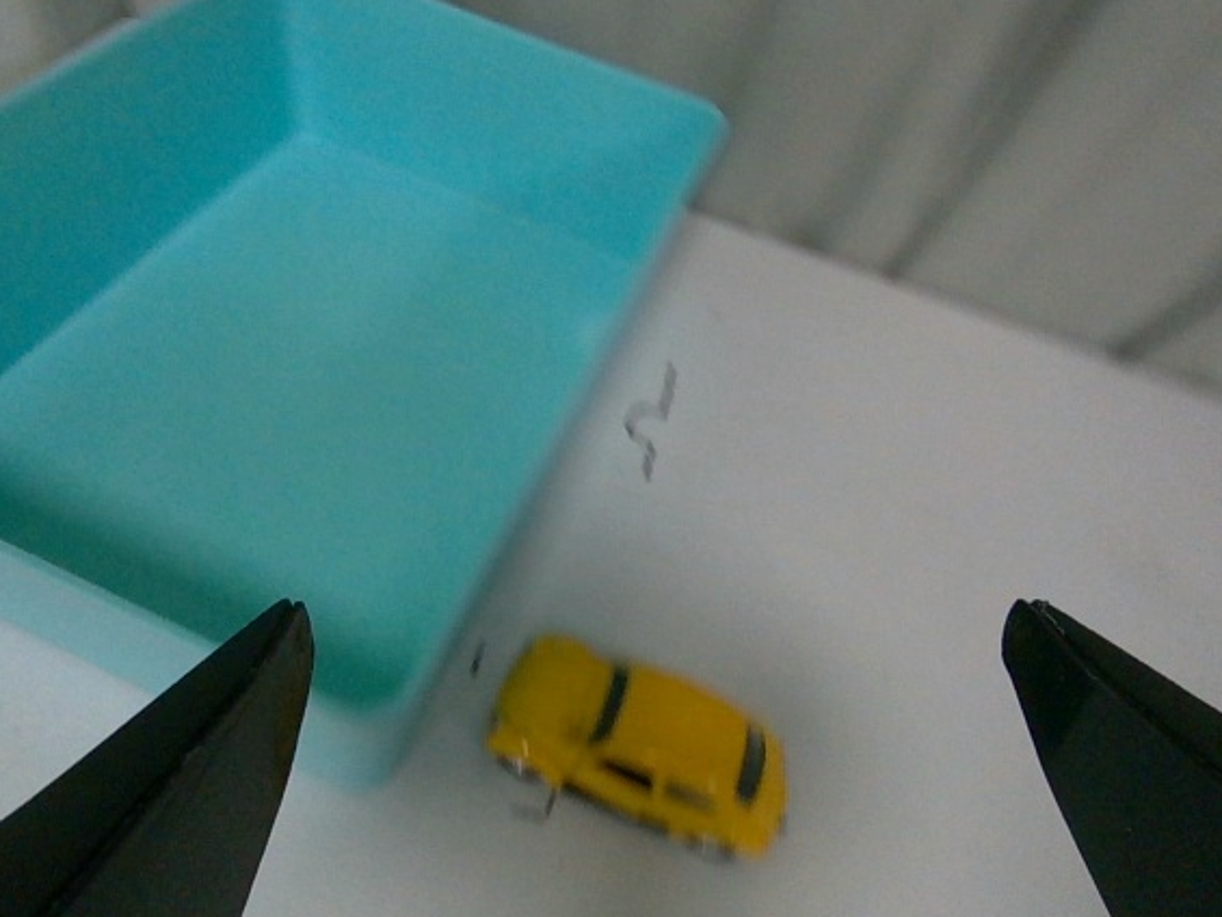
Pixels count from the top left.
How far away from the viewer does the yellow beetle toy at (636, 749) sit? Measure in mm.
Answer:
The yellow beetle toy at (636, 749) sits about 275 mm away.
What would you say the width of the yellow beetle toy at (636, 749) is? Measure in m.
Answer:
About 0.047 m across.
